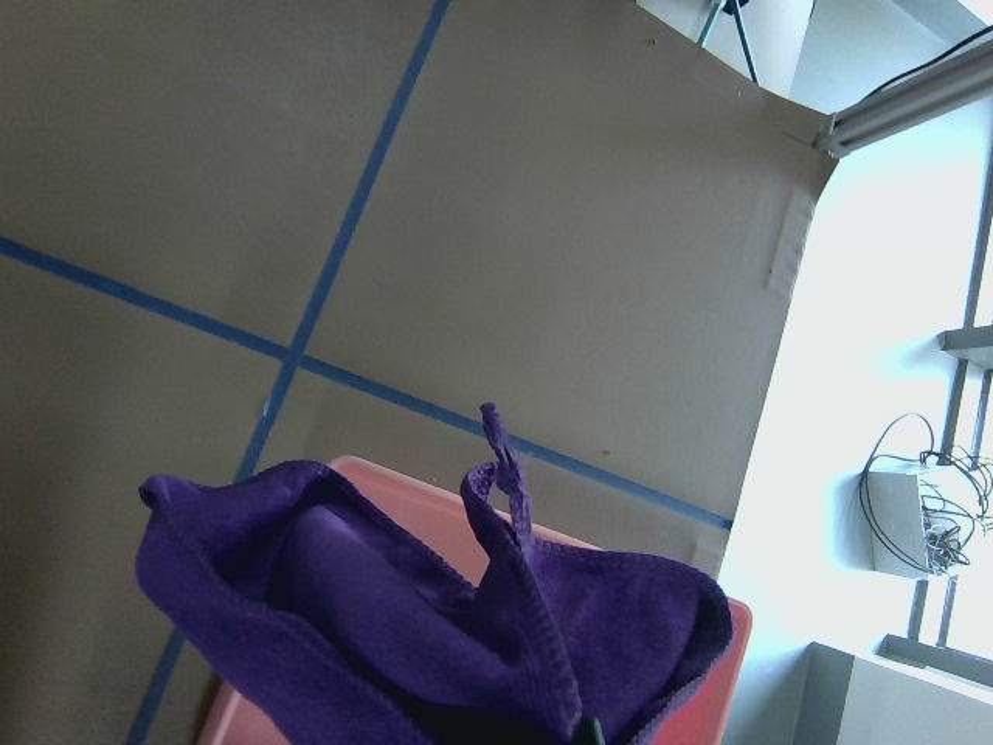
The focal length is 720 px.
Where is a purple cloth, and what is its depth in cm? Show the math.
Position in the image: (312, 601)
Edge pixels: (138, 575), (705, 575)
Span in pixels = 705 - 138 = 567 px
Actual span: about 19.7 cm
Distance = focal length * actual span / span in pixels = 720 * 19.7 / 567 = 25.0 cm
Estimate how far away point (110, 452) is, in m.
0.452
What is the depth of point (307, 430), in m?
0.499
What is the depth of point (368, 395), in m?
0.517
